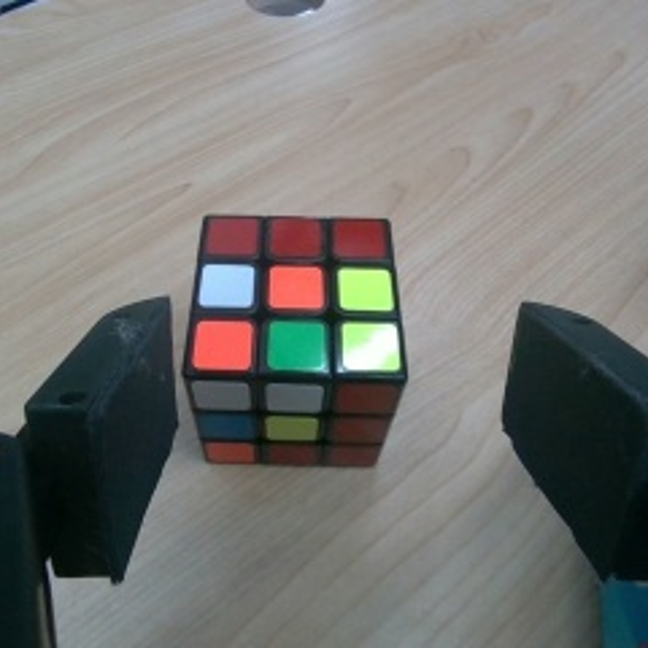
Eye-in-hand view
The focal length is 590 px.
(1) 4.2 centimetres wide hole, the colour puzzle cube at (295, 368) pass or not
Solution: No.
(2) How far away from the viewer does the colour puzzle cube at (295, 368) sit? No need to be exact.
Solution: 14 centimetres.
